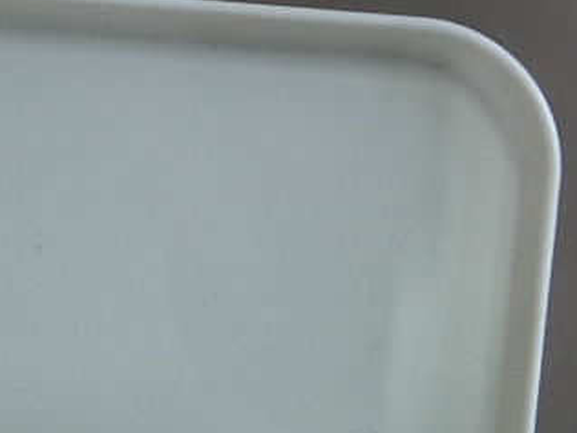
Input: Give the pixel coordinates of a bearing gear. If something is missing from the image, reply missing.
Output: missing
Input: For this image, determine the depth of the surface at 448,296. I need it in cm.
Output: Approx. 21.1 cm.
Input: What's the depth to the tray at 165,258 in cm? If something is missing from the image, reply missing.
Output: Approx. 21.2 cm.
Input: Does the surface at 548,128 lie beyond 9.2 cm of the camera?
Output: Yes.
